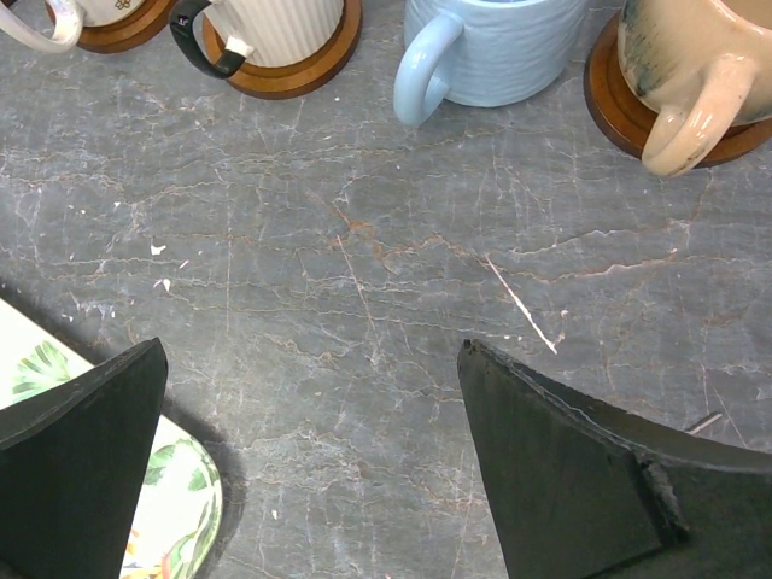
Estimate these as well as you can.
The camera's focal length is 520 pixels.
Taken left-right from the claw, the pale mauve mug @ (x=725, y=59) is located 174 mm to the right.
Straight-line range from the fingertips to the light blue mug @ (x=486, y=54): 203 mm.
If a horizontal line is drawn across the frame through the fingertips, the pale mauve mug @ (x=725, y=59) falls above it.
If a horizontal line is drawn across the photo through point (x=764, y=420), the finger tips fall above it.
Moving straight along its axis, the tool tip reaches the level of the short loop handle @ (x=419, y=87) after 163 mm.
